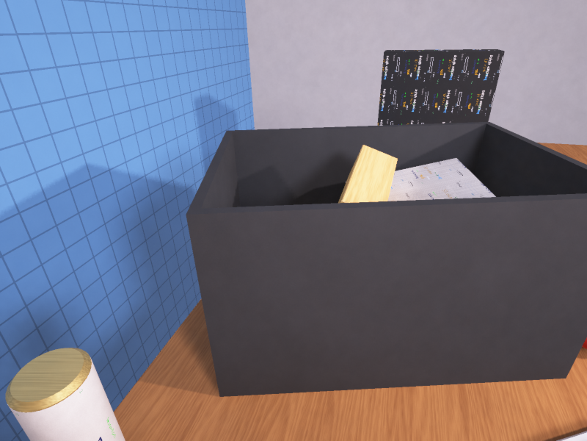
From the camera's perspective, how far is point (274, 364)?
14.29 inches

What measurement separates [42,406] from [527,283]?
1.297 ft

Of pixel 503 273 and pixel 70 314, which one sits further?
pixel 70 314

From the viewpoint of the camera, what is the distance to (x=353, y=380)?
380mm

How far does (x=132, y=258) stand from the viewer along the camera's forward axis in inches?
32.66

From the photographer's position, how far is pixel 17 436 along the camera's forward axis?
605 millimetres

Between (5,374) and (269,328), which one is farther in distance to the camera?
(5,374)

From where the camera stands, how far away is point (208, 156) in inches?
43.57

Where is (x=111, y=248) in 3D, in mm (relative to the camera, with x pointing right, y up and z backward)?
(-388, -60, -764)

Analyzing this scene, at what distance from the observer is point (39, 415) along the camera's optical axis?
0.237 meters

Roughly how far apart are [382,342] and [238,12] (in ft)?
3.929

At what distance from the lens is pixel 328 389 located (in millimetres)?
385

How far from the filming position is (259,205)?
55.5 cm

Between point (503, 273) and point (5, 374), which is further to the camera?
point (5, 374)

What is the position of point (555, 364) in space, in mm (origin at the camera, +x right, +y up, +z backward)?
(281, -154, -382)

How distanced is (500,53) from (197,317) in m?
0.614

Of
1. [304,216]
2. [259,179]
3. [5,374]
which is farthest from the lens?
[5,374]

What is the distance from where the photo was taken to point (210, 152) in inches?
44.15

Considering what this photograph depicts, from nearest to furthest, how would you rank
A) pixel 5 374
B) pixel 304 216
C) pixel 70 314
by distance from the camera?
pixel 304 216 < pixel 5 374 < pixel 70 314

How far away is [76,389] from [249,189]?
0.347 m

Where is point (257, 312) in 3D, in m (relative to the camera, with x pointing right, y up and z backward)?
(-0.034, -0.085, -0.330)

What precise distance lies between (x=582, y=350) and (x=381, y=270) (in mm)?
312

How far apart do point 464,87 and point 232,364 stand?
0.564 metres
